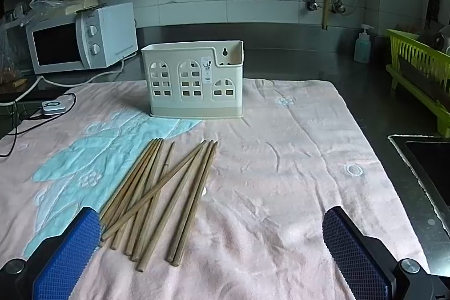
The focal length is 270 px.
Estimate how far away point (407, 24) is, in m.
0.887
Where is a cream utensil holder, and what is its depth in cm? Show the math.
Position in the image: (194, 79)
Opposite edges: (145, 81), (242, 79)
Size in pixels = sqrt((242 - 145)^2 + (81 - 79)^2) = 97 px
Physical size: about 19.4 cm
Depth = focal length * physical size / size in pixels = 270 * 19.4 / 97 = 54.0 cm
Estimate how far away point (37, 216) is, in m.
0.319
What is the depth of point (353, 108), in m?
0.600
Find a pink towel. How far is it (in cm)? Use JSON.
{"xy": [277, 186], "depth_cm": 35.6}
